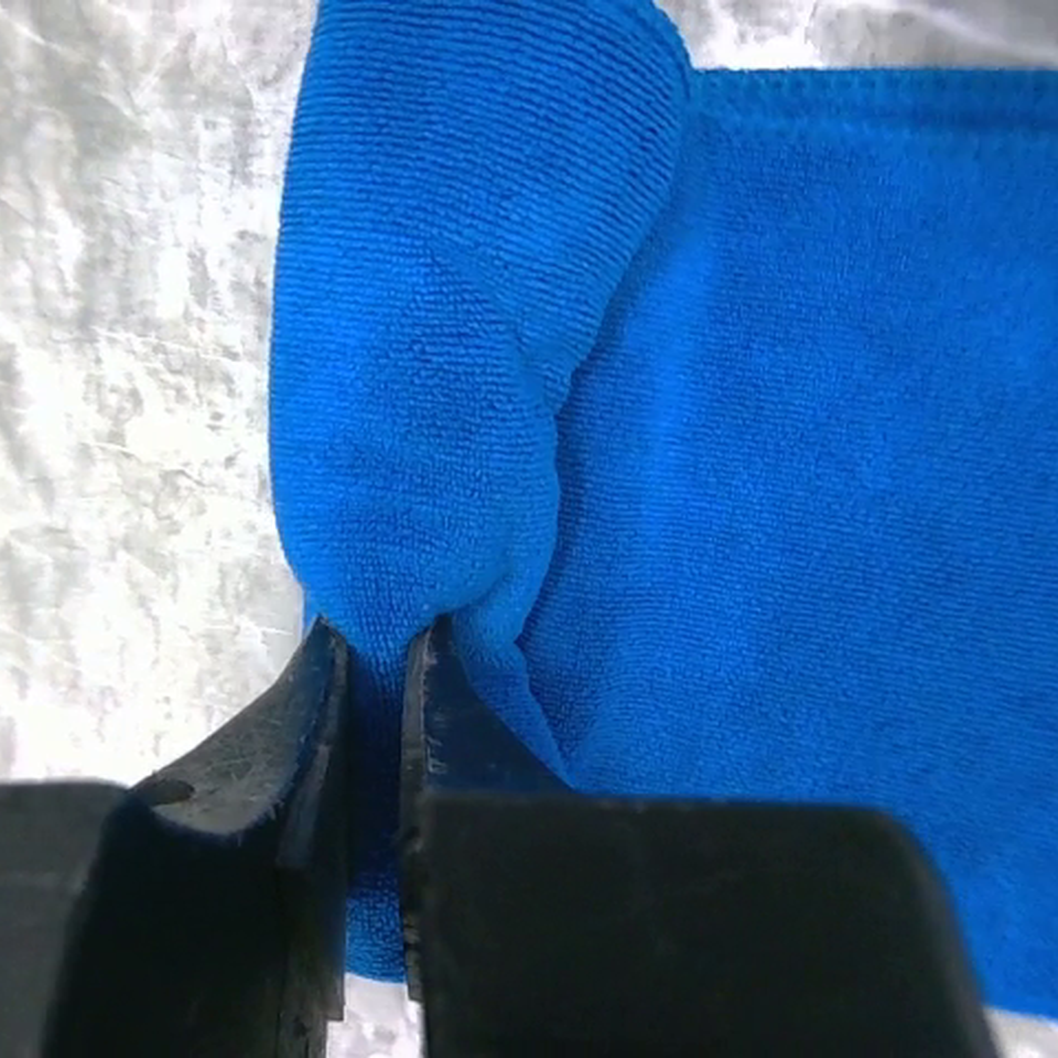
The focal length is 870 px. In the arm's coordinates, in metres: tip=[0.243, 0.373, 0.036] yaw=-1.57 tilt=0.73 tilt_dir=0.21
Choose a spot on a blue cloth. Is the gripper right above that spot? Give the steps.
Blue cloth: pixel (691, 380)
Spot straight below the gripper: (410, 603)
Error right in the image ≈ 0.050 m
Error up in the image ≈ 0.043 m
Image right, in the arm's axes = (cos(yaw), sin(yaw)) = (cos(-1.57), sin(-1.57)) = (0.001, -1.000)
Image up, in the arm's axes = (-sin(yaw), cos(yaw)) = (1.000, 0.001)
Move = error right × image right + error up × image up = 0.050 × (0.001, -1.000) + 0.043 × (1.000, 0.001) = (0.043, -0.050) m
Goal = tip + move = (0.243, 0.373) + (0.043, -0.050) = (0.286, 0.323) m
Distance to move = √(0.043² + (-0.050)²) = 0.066 m
Lined up (within 0.02 m)? 0.066 ≥ 0.02, so no
